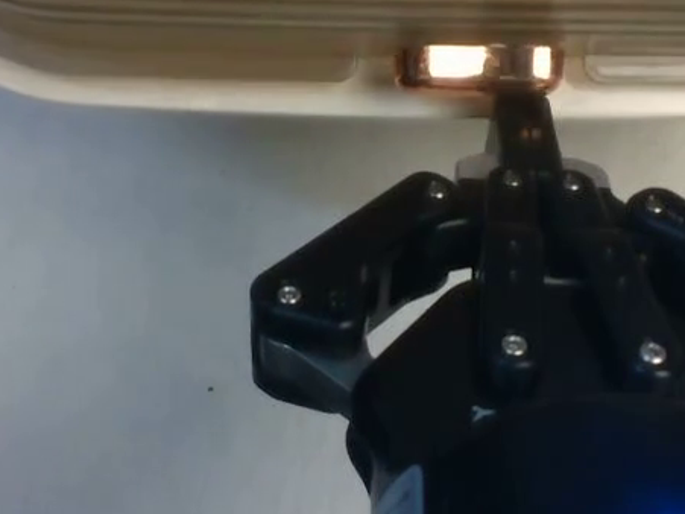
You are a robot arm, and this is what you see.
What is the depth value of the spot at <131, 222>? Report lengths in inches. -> Roughly 16.1 in.
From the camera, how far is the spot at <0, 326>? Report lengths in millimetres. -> Its depth is about 417 mm.
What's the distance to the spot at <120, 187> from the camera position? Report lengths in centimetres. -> 40.7 cm or so.
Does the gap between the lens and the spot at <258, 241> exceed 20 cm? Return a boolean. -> True
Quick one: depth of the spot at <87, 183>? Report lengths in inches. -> It's about 16.0 in away.
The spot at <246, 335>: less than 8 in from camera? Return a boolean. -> False
